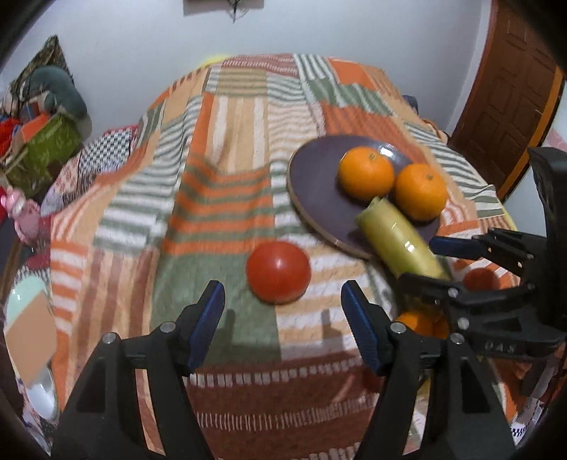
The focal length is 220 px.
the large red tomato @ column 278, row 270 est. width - 47 mm
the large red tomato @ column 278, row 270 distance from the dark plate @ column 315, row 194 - 106 mm
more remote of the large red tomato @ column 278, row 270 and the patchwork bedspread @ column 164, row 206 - the patchwork bedspread
